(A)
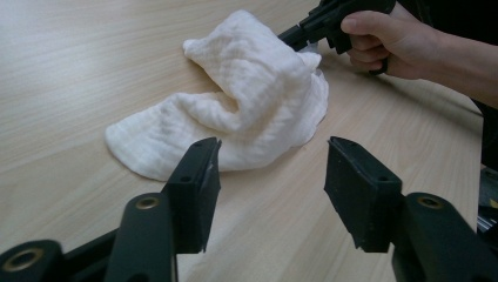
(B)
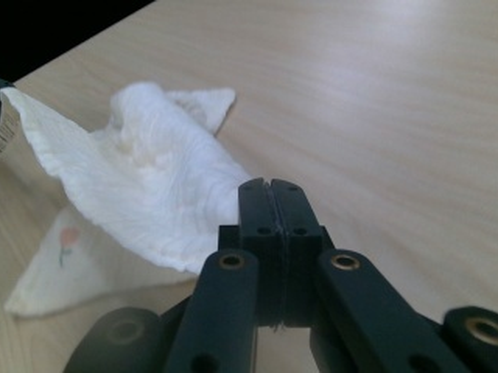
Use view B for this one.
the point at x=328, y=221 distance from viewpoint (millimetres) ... 209
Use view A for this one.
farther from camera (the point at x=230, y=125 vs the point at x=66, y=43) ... point at x=66, y=43
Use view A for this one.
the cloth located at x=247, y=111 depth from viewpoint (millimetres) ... 174
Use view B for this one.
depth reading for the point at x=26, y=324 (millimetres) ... 208
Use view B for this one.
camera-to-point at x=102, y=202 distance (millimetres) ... 201
